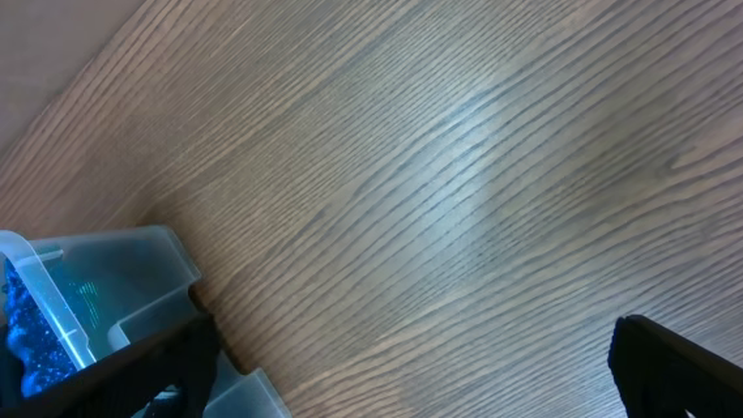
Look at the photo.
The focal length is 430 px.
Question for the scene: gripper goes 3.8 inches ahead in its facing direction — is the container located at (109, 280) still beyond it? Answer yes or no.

Yes

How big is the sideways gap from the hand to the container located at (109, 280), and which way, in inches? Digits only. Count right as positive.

-9.5

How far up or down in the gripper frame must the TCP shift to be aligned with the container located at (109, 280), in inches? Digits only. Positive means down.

5.4

